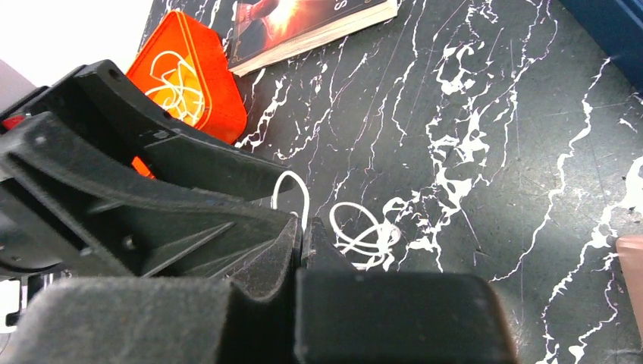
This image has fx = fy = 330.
Check whether the distance from the camera to the spot at (126,168) is below 7 inches. (Y/N)
=> Y
Is the spot at (320,342) or is the spot at (220,186) the farther one from the camera?
=> the spot at (220,186)
The spot at (39,25) nearer to the lens than the spot at (184,162)? (Y/N)
=> N
Estimate depth: the spot at (403,170).
=> approx. 10.9 inches
please estimate depth for the spot at (507,265)
=> approx. 8.9 inches
what is distance between the spot at (507,265) and the spot at (403,170)
=> approx. 4.1 inches
Judging from the image, how far is the spot at (184,162) from the spot at (220,186)?
=> approx. 1.0 inches
